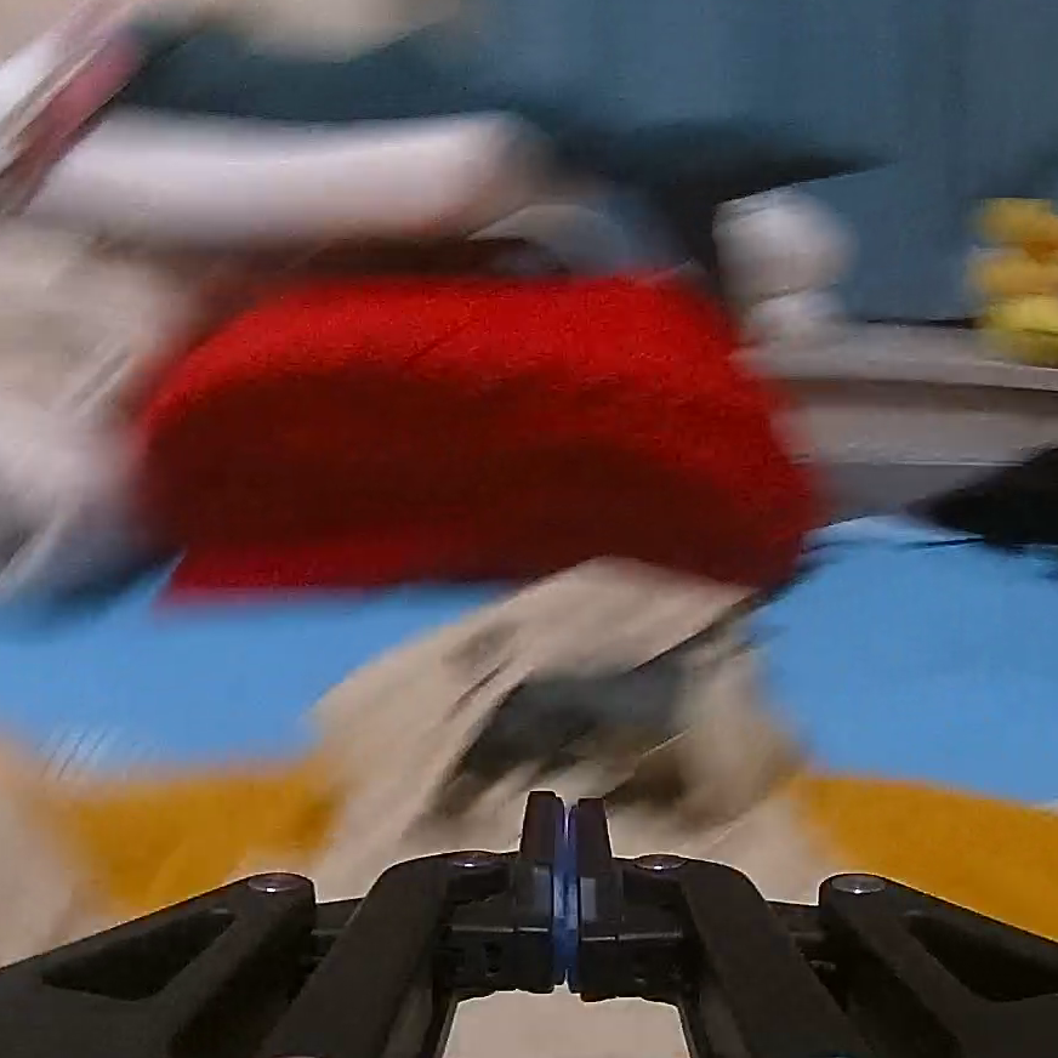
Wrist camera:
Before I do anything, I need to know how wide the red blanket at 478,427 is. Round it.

10 inches.

